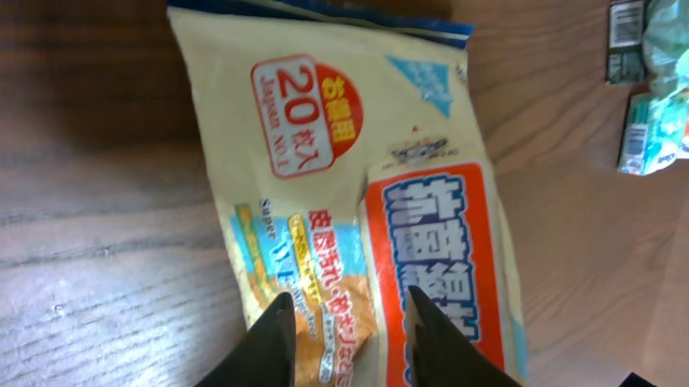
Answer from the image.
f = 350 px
How far left or right of the fingertips is the packet located at x=360, y=208? In cm, please. right 0.6
Determine if the end effector, advanced 2 cm along its pointing direction, would still be short of the packet located at x=360, y=208. Yes
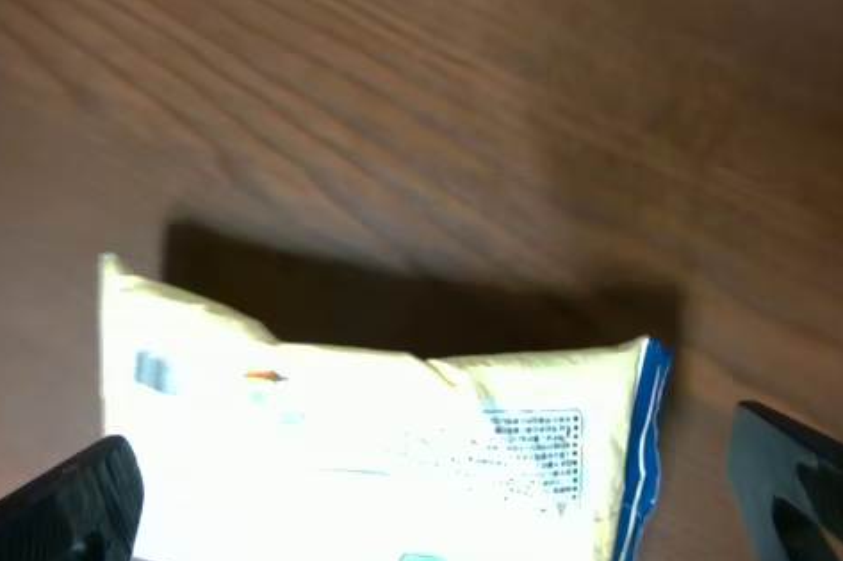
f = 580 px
How far left or right of the fingertips is the packet? In cm, please. left 2.4
Determine if the end effector, advanced 5 cm along its pointing direction, would still be short of the packet. Yes
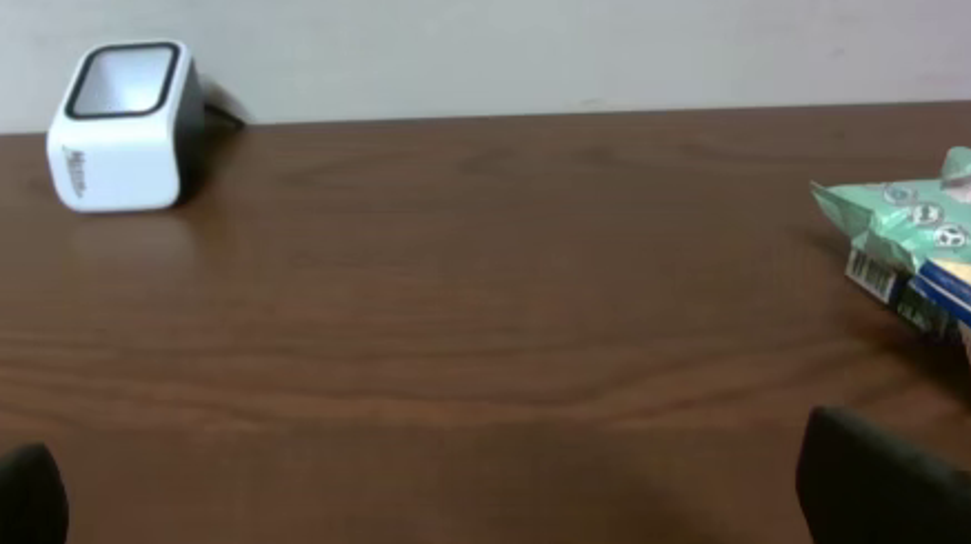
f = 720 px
How far left or right of the fingertips is the long crinkled pouch located at x=958, y=218? In cm, please. right 26.2
Determine if the end effector, advanced 50 cm along its pointing direction, would still be short of the long crinkled pouch located at x=958, y=218. No
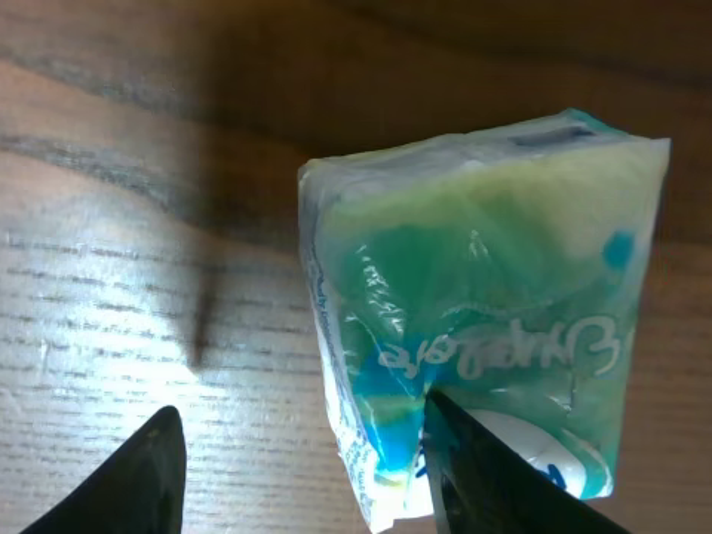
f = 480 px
How far left or right of the fingertips is the snack bag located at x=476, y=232? In cm, please. right 3.0
